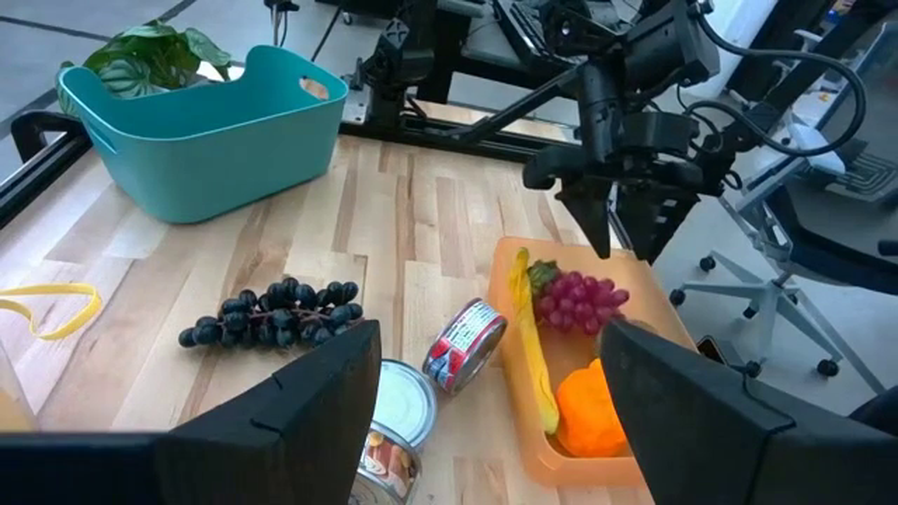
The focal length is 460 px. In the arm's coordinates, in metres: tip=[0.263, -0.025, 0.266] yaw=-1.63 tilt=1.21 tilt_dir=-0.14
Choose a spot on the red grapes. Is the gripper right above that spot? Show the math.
Red grapes: pixel (577, 299)
Spot straight below the gripper: below the image
Gap right in the image: about 0.175 m
Gap up in the image: about 0.263 m
Image right, in the arm's axes = (cos(yaw), sin(yaw)) = (cos(-1.63), sin(-1.63)) = (-0.059, -0.998)
Image up, in the arm's axes = (-sin(yaw), cos(yaw)) = (0.998, -0.059)
Move = gap right * image right + gap up * image up = 0.175 * (-0.059, -0.998) + 0.263 * (0.998, -0.059) = (0.252, -0.190) m
Target = tip + move = (0.263, -0.025) + (0.252, -0.190) = (0.515, -0.215) m
Length of the move = sqrt(0.252^2 + (-0.190)^2) = 0.316 m
Lined up (within 0.02 m)? 0.316 >= 0.02, so no
